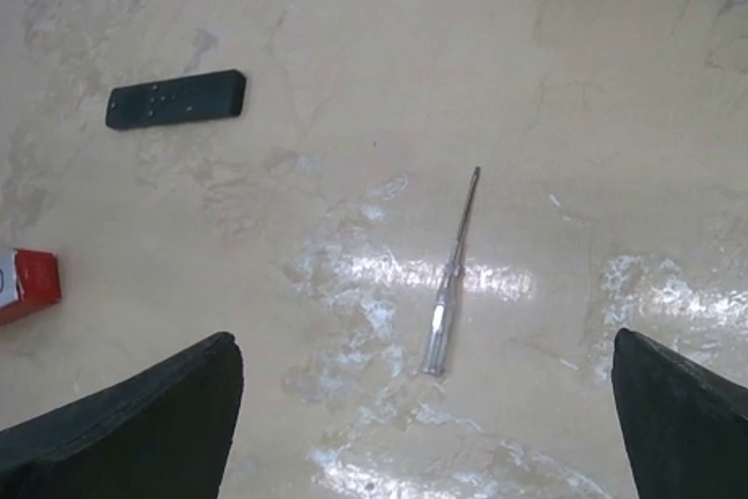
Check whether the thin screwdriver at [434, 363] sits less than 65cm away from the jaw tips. yes
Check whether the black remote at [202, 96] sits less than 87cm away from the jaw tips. yes
